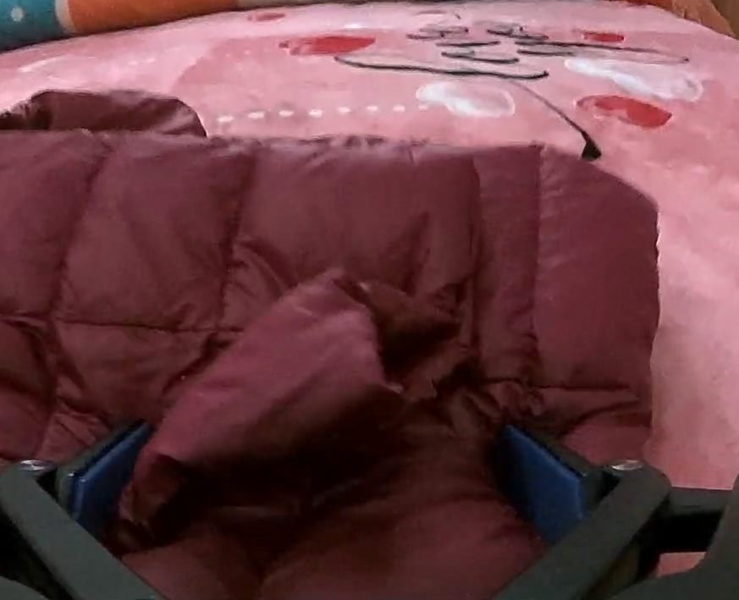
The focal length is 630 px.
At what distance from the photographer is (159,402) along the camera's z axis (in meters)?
0.132

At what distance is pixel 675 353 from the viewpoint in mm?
194

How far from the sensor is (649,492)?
3.32 inches

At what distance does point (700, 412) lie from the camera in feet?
0.559

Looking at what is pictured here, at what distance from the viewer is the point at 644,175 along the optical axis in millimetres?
300

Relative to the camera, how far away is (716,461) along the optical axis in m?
0.154

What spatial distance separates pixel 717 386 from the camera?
0.179 meters

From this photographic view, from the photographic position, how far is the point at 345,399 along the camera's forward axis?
0.114 meters

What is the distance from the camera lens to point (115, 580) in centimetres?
6.5
